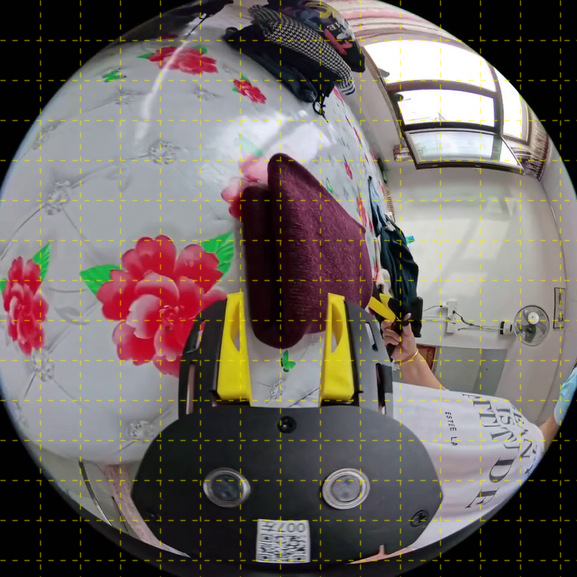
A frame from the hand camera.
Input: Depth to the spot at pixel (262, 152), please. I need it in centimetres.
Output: About 25.8 centimetres
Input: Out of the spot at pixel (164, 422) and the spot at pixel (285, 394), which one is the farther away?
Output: The spot at pixel (285, 394)
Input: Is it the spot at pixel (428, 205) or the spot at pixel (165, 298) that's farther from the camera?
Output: The spot at pixel (428, 205)
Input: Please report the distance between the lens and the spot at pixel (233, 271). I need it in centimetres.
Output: About 23.1 centimetres
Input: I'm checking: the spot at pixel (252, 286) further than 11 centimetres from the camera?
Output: Yes
